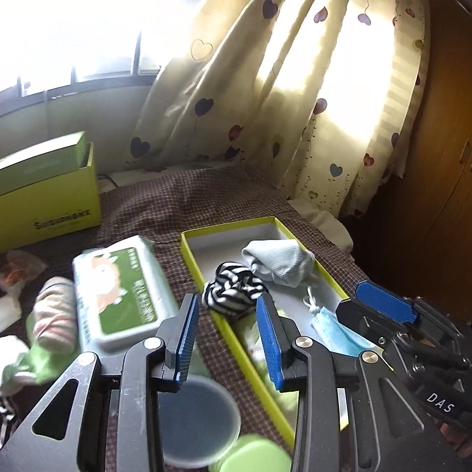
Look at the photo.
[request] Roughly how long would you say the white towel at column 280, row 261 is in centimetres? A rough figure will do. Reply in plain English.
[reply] Along its longest axis, the white towel at column 280, row 261 measures 9cm.
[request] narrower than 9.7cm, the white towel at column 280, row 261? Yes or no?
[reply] Yes.
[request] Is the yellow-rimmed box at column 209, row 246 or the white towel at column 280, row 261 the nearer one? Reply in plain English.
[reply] Comparing the yellow-rimmed box at column 209, row 246 and the white towel at column 280, row 261, the smaller distance from the camera belongs to the white towel.
